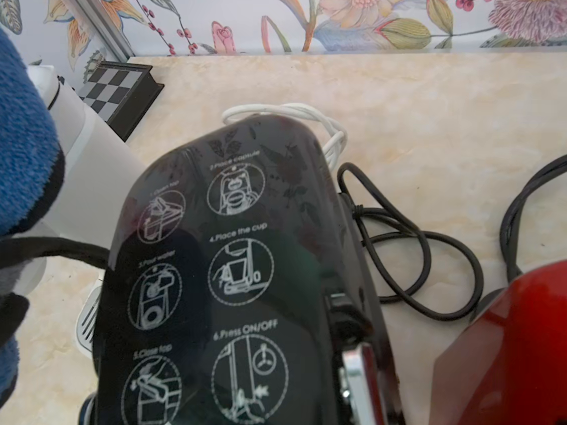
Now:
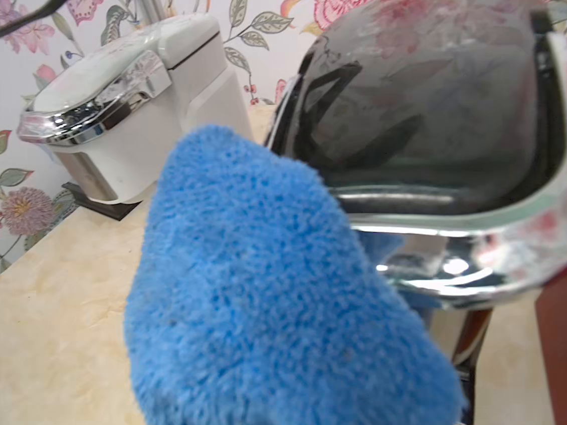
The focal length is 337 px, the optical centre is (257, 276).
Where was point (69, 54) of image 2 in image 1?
out of view
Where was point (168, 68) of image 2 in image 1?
out of view
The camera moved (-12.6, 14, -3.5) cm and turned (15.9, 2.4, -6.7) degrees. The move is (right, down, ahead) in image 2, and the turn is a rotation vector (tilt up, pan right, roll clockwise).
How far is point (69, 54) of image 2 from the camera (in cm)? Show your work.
Match in image 1: out of view, so can't triangulate
Depth ~ 62.3 cm
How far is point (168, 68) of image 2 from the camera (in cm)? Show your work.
Match in image 1: out of view, so can't triangulate
Depth ~ 27.1 cm
